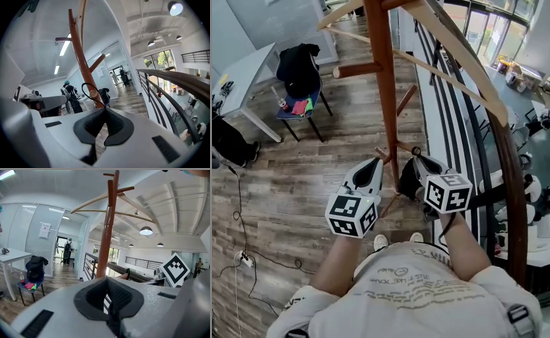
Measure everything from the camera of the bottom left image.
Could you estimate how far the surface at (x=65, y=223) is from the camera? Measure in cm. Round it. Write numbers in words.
three hundred thirteen centimetres

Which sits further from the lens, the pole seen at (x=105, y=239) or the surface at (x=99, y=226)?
the surface at (x=99, y=226)

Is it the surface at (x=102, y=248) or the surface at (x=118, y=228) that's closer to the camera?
the surface at (x=102, y=248)

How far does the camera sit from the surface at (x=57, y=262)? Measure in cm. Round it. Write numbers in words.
two hundred ninety-six centimetres

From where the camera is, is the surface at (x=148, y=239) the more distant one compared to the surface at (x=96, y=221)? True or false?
true

